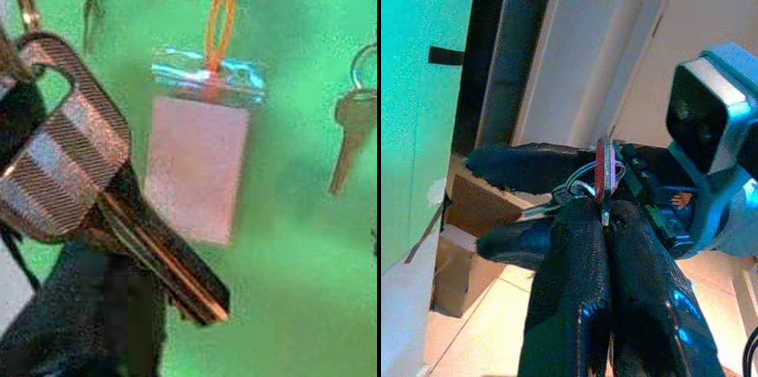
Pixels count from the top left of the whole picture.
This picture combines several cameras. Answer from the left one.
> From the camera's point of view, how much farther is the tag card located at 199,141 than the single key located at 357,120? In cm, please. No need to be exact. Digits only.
5
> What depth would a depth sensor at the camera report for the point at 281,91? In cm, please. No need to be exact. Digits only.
27
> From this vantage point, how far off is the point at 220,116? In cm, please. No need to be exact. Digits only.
29
